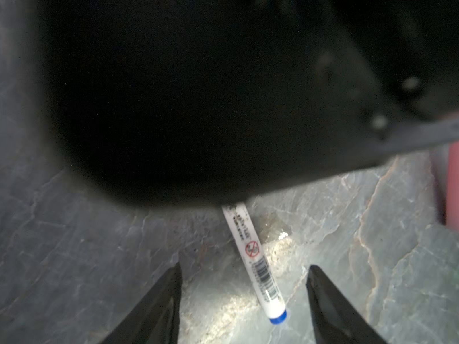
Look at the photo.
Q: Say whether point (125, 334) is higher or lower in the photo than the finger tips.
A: lower
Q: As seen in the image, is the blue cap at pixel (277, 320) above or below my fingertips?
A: below
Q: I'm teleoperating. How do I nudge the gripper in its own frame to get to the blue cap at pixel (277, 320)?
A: 2.5 centimeters right; 5.1 centimeters down; 1.0 centimeters forward
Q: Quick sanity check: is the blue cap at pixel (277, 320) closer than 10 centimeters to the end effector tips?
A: yes
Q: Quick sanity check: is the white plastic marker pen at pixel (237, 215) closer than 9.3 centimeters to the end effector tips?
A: yes
